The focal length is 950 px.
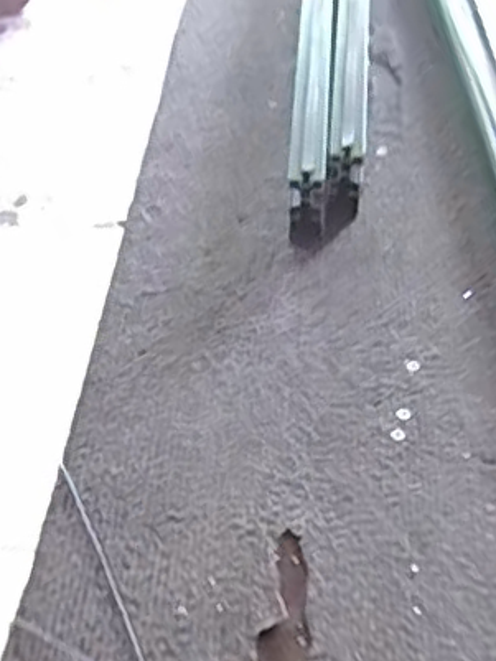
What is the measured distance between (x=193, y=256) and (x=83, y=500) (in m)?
0.177

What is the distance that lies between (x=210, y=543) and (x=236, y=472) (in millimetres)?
41

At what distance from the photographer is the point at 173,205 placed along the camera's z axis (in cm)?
61.5

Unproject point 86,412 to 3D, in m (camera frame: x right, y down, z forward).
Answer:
(-0.084, 0.043, 0.508)

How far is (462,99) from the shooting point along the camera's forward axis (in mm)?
663

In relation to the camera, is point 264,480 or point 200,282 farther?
point 200,282

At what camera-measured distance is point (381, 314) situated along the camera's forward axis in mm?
554

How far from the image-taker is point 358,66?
2.124 ft

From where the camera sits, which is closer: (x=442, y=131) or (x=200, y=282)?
(x=200, y=282)

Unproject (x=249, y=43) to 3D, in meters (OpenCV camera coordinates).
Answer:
(0.002, -0.222, 0.743)

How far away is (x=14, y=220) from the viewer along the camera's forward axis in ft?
7.248

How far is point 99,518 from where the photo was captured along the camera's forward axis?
46.5 cm

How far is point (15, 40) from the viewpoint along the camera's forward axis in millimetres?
2760

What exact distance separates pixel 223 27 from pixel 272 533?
0.455 meters

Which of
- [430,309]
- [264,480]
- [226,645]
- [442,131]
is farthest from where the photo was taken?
[442,131]

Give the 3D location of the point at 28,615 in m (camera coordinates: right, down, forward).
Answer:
(-0.097, 0.127, 0.431)

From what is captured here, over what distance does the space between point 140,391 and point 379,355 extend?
0.438 ft

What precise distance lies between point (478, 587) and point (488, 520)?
0.037 m

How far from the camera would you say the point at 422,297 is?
22.09 inches

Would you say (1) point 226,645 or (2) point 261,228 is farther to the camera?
(2) point 261,228

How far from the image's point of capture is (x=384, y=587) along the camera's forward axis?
1.425ft

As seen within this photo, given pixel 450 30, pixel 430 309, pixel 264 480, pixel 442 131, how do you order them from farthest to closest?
pixel 450 30 > pixel 442 131 > pixel 430 309 > pixel 264 480

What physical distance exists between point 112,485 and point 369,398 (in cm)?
14.2
